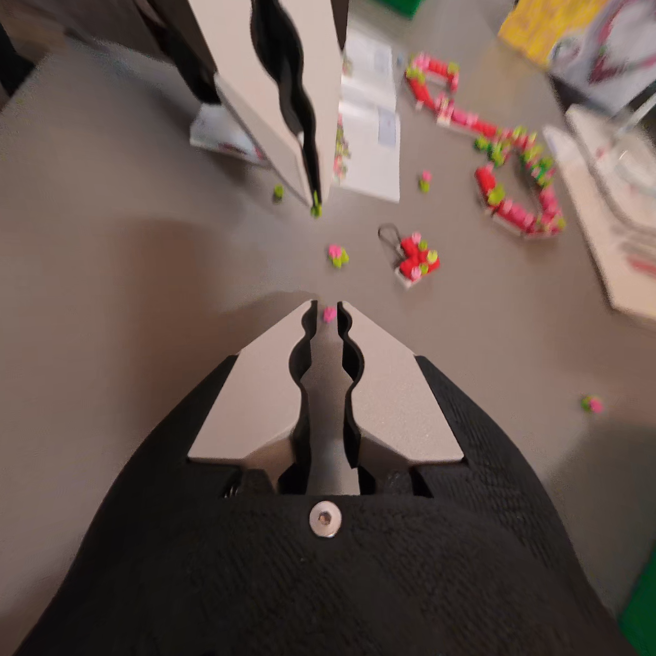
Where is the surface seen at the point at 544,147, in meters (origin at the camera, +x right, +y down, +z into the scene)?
(0.277, -0.231, 0.353)

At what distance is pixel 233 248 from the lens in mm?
181

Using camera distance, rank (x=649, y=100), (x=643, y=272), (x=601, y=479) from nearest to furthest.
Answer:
(x=601, y=479)
(x=643, y=272)
(x=649, y=100)

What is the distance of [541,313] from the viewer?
0.238m

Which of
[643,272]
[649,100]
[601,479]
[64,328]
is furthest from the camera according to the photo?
[649,100]

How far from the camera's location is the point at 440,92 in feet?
1.087

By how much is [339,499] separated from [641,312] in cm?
37.7

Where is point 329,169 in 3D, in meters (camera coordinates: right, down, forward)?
(0.001, -0.081, 0.141)

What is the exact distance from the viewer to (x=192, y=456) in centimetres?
6.5

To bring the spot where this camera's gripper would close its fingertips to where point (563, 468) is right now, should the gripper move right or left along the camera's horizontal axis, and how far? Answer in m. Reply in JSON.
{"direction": "right", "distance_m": 0.160}

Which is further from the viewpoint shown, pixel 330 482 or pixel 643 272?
pixel 643 272

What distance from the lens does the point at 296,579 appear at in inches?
1.70

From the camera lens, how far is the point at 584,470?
190 millimetres

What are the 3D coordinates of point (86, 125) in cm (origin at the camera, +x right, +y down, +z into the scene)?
(-16.1, -13.5, 18.4)

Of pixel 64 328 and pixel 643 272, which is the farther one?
pixel 643 272

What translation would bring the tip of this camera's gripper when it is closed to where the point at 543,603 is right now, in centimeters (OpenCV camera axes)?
(3.2, 5.4, -11.3)

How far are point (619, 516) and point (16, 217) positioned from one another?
41.3 cm

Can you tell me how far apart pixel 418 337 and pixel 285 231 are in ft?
0.398

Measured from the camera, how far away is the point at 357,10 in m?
0.352

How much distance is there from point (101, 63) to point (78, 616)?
1.051ft

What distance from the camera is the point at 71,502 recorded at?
0.382 feet

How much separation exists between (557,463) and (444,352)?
0.342 feet

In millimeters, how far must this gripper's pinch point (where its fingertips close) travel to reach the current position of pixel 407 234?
120

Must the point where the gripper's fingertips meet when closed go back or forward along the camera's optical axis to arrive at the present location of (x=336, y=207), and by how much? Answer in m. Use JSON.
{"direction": "forward", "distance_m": 0.065}

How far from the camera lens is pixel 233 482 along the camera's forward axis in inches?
2.41

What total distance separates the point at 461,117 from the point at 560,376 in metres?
0.289

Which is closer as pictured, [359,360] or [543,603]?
[543,603]
